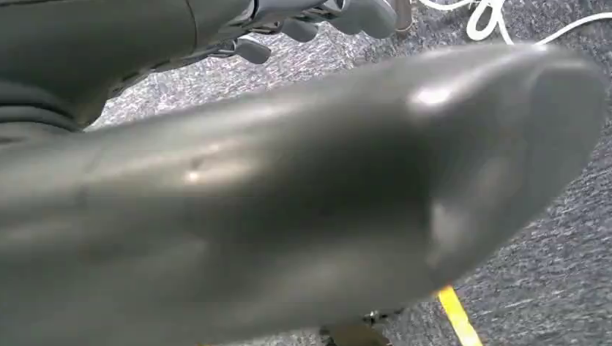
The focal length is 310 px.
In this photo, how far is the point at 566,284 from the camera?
1.397 feet

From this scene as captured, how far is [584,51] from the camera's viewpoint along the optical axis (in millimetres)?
453

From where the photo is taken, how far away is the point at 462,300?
454mm

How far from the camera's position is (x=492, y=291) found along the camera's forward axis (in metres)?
0.446

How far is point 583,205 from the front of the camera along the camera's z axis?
0.432 m

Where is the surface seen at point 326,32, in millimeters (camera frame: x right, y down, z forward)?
(36, -249, 555)

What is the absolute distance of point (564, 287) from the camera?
1.398 feet

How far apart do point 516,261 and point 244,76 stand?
21.16 inches

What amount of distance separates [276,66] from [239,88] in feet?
0.259

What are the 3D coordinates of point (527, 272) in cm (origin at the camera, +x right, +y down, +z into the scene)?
(31.8, 14.3, 43.9)

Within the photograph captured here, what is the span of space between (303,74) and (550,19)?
393 millimetres

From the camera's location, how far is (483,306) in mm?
447

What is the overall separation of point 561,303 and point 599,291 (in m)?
0.050

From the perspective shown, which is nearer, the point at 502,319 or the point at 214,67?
the point at 502,319

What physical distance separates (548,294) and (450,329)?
14.4 centimetres

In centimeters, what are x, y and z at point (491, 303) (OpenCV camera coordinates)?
(26.9, 19.0, 44.5)

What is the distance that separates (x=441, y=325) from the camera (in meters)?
0.456

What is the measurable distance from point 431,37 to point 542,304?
1.429ft

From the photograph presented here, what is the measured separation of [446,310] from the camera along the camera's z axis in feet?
1.502
